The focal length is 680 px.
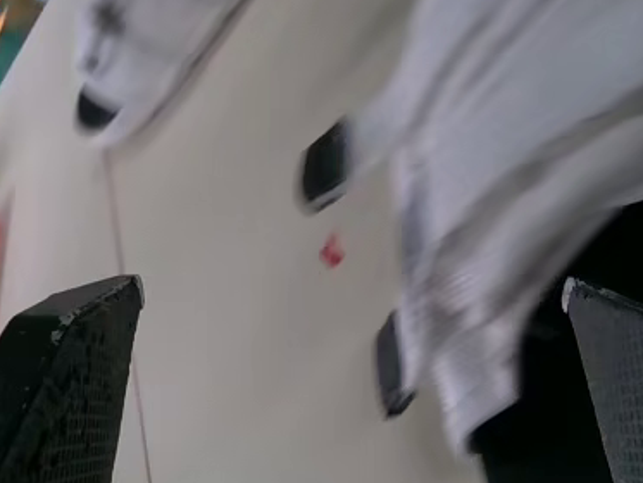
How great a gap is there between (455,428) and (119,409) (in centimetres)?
6.3

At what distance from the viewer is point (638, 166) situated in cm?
9.4

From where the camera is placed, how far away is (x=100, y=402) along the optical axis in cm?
8.0

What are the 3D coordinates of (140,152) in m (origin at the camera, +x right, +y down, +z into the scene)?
(-0.092, -0.045, 0.340)

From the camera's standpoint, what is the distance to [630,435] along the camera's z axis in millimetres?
86

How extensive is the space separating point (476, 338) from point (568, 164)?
33mm

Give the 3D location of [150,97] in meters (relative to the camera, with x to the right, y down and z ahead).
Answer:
(-0.082, -0.069, 0.323)

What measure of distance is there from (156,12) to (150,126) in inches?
2.49

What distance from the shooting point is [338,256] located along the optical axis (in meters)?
0.20

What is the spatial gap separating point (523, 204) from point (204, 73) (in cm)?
23.3

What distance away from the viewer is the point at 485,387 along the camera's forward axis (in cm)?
11.5

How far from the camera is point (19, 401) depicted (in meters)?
0.06

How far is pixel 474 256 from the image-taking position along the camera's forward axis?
10.9cm

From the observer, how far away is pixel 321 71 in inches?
9.56

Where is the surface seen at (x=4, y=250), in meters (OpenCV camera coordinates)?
(-0.231, 0.007, 0.483)

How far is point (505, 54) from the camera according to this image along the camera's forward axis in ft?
0.37

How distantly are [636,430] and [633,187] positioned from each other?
0.03 m
